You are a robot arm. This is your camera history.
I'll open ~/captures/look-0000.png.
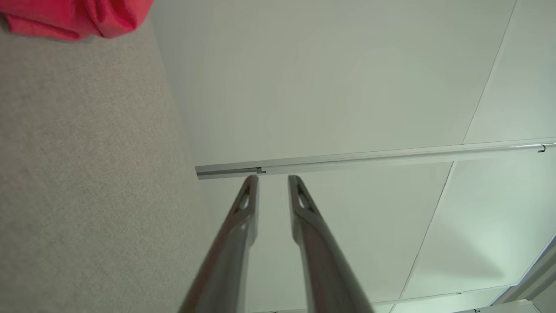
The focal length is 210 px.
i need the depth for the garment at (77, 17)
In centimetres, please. 13.8
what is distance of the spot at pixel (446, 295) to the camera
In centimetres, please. 125.5
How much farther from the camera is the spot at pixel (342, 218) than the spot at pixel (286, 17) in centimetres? 35.5
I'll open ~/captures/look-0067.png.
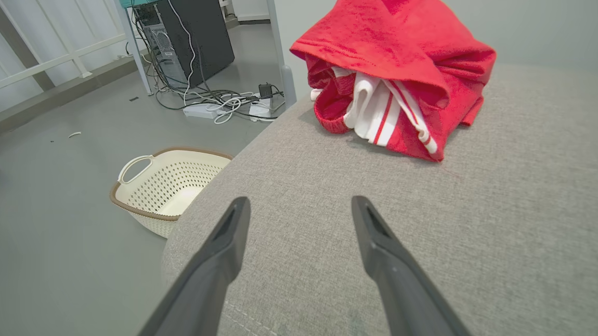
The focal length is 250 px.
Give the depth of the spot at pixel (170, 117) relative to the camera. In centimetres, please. 141.8
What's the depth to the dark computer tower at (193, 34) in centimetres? 159.6
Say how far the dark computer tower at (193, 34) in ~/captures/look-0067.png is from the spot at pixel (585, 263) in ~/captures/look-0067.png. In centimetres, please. 188.3
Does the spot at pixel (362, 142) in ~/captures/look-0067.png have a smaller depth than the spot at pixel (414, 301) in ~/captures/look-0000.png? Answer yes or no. Yes
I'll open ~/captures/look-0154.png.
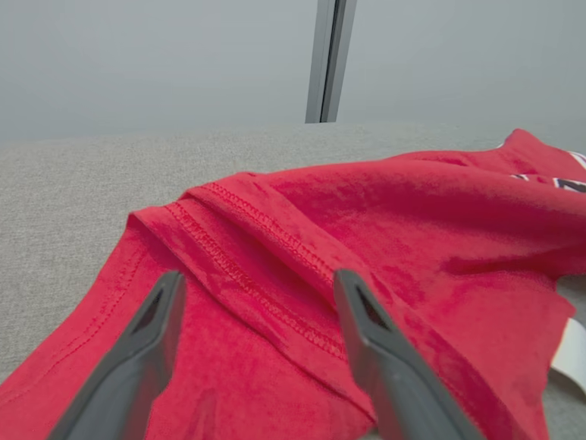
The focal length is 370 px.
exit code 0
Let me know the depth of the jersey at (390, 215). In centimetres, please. 18.5
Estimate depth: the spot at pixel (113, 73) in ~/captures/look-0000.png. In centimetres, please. 20.8
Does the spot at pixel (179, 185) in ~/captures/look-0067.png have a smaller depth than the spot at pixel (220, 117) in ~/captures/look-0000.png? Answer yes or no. No
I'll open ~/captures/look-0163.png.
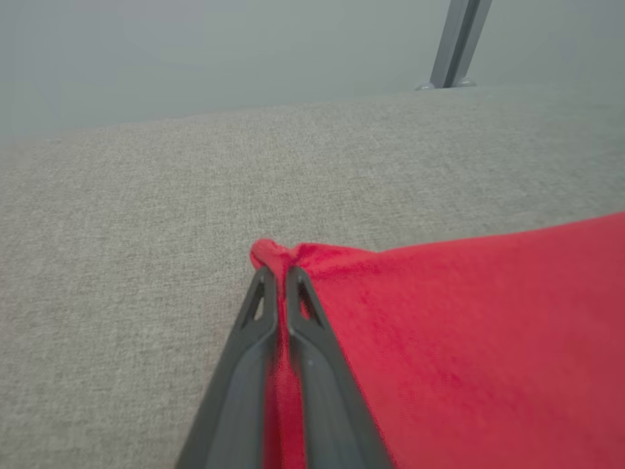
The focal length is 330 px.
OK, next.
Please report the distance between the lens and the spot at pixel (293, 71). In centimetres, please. 48.2
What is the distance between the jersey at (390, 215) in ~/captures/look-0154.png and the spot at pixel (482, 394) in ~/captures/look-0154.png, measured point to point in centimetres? 8.6
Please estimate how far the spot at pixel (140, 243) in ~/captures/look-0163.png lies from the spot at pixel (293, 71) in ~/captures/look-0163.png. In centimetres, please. 41.8
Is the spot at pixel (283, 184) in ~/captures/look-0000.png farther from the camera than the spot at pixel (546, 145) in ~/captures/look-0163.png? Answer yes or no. Yes
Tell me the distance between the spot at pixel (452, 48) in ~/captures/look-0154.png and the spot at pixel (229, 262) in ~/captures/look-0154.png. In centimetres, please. 71.5
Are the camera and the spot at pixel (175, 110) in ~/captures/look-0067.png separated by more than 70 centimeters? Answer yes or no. Yes
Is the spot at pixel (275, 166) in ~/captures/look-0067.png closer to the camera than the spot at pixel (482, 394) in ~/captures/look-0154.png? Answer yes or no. No
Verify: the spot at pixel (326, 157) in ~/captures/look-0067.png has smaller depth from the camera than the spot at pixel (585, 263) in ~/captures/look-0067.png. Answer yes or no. No
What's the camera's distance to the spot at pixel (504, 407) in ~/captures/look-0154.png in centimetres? 13.3
